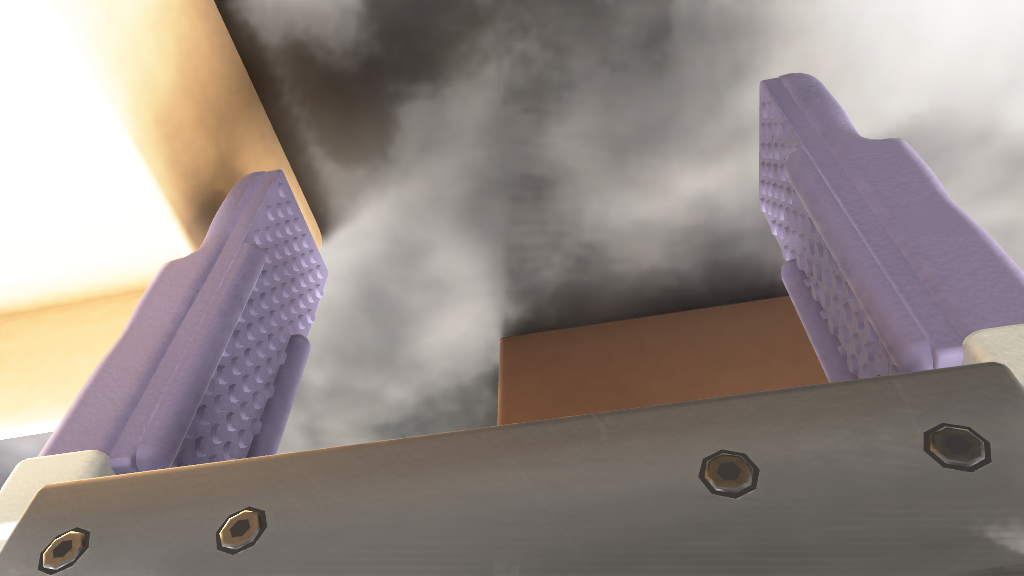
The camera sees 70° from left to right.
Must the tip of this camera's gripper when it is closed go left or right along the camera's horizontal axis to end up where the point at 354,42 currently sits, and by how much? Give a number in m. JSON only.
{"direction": "left", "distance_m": 0.041}

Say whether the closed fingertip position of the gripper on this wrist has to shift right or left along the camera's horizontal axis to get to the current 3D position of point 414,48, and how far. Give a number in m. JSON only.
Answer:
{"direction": "left", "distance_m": 0.026}

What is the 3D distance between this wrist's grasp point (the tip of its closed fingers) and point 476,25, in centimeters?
4.8

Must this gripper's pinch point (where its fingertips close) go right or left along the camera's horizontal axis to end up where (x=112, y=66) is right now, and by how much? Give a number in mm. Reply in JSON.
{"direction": "left", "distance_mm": 72}

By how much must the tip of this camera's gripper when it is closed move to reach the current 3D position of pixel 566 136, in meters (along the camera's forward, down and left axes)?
(0.040, -0.019, -0.012)

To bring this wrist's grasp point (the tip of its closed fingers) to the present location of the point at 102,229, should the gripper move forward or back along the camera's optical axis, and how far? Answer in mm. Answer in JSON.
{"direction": "forward", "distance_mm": 54}

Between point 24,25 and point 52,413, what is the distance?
9.2cm

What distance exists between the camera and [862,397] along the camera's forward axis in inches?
2.50

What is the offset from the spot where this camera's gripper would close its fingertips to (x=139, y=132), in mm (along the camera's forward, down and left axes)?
(-21, -7, 69)

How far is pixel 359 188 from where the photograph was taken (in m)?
0.20

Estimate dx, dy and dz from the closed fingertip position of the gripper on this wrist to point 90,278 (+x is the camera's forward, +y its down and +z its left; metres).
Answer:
(0.064, 0.018, 0.127)

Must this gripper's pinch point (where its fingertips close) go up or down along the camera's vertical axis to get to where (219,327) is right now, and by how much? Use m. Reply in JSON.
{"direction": "down", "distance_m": 0.027}

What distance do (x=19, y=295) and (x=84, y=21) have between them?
5.26 inches

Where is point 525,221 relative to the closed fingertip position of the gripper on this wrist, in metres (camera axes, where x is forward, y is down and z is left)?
(0.057, 0.002, -0.001)

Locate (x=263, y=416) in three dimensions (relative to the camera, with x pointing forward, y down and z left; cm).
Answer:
(12.5, 2.2, 4.3)

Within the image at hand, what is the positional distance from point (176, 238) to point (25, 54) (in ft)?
0.25

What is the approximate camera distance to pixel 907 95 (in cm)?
18.5

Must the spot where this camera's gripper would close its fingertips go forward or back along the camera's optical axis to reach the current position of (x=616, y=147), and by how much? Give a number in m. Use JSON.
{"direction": "forward", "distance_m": 0.042}

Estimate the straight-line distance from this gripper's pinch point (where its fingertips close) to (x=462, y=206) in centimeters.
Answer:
5.7

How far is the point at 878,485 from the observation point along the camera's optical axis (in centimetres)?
5.7
